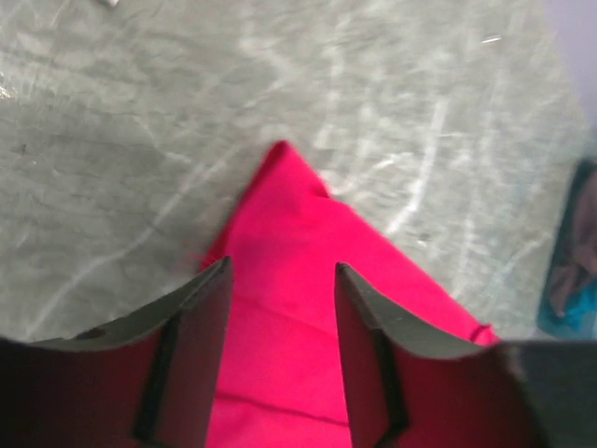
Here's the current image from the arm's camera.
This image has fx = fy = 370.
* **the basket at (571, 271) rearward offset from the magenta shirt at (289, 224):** 14.3 in
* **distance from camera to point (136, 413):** 2.5 in
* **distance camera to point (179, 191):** 7.1 in
